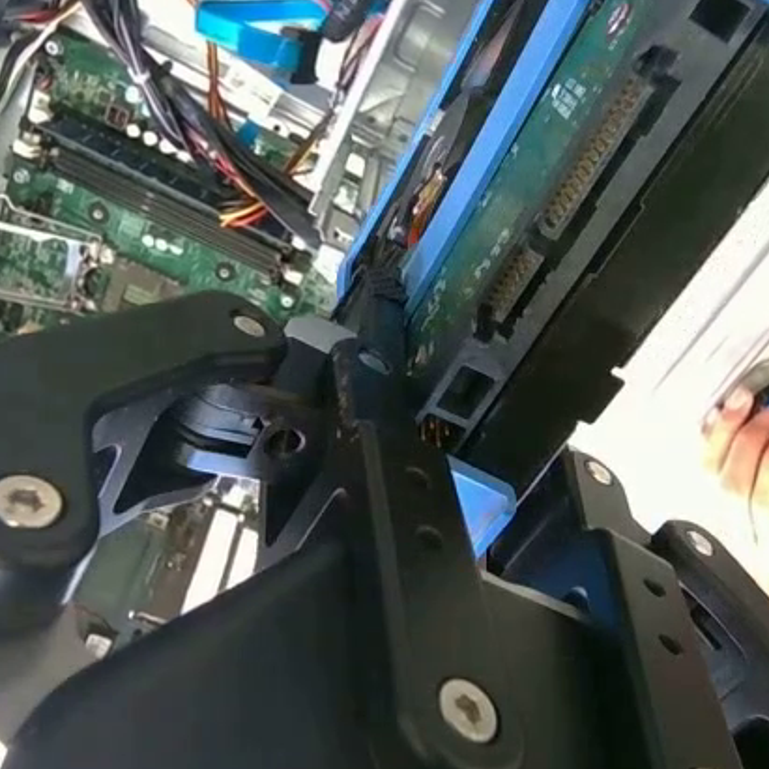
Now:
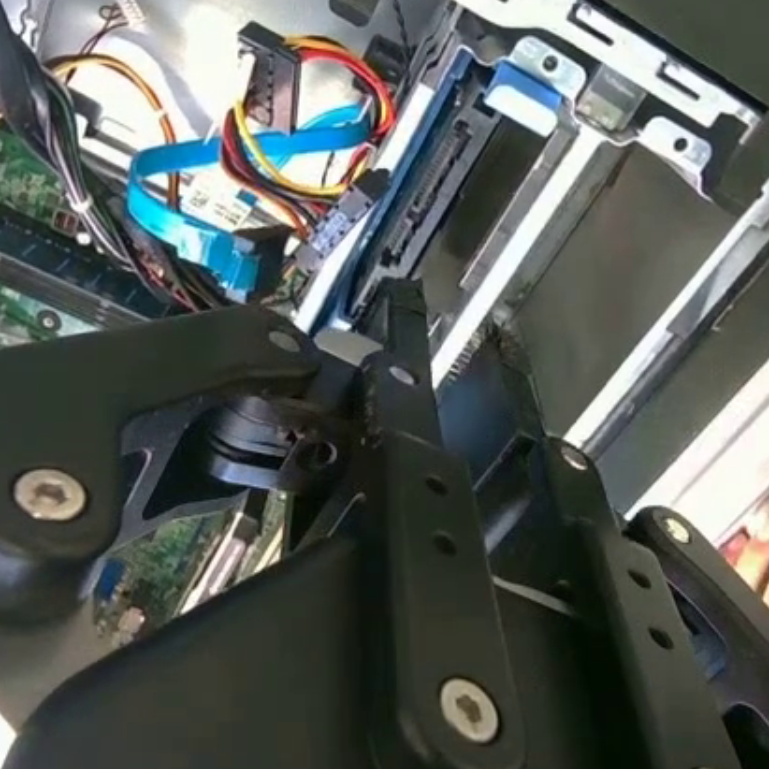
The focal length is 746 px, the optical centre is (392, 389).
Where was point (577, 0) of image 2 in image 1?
out of view
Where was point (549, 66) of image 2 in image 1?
out of view
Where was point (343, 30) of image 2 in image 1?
out of view
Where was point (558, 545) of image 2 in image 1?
on the gripper
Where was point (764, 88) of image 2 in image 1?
out of view
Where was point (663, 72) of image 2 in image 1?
out of view
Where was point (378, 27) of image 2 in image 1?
out of view
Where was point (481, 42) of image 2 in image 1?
out of view
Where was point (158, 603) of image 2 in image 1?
hidden
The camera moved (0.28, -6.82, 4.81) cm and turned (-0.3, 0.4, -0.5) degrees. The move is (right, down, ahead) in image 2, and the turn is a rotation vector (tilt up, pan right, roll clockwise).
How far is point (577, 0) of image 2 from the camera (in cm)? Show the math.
In image 1: out of view, so can't triangulate
Estimated depth ≈ 14.6 cm
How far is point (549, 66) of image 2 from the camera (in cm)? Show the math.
In image 1: out of view, so can't triangulate
Estimated depth ≈ 16.2 cm
